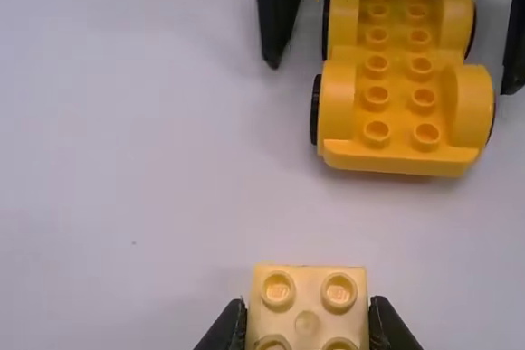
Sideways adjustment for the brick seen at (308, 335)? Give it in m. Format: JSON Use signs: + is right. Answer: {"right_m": 0.002}
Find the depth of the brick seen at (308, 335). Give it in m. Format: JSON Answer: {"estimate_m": 0.086}
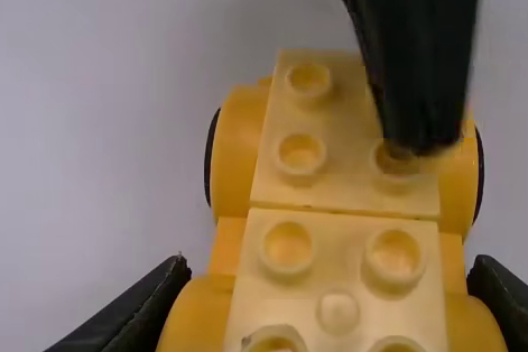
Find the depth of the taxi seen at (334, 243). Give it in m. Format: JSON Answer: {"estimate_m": 0.067}
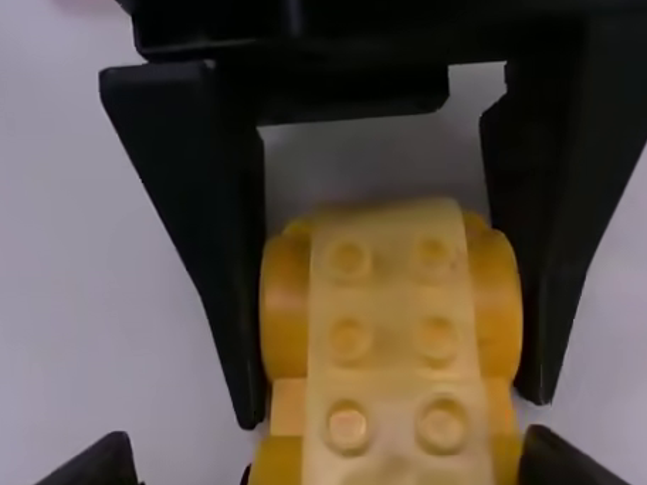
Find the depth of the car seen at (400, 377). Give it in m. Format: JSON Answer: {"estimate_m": 0.100}
